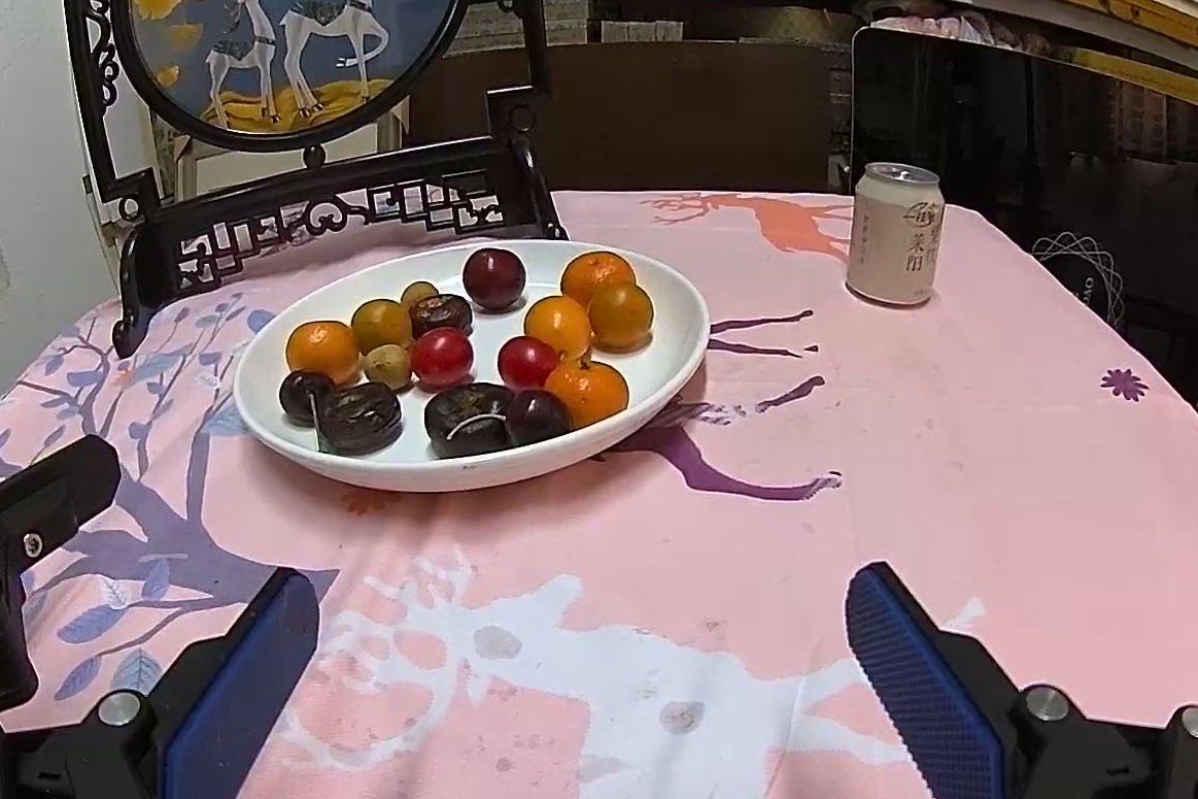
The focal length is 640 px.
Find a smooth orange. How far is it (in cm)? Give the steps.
Pixel: (557, 320)
Endpoints: (531, 306), (591, 341)
Apparent span = sqrt((591 - 531)**2 + (341 - 306)**2) = 69 px
Physical span ~ 3.8 cm
Depth = focal length * physical span / apparent span = 640 * 3.8 / 69 = 35.2 cm
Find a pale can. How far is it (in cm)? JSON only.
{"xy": [895, 199], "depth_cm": 36.5}
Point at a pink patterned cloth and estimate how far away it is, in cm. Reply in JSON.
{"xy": [581, 747], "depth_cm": 16.9}
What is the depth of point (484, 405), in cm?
27.1
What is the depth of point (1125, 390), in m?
0.281
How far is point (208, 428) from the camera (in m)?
0.318
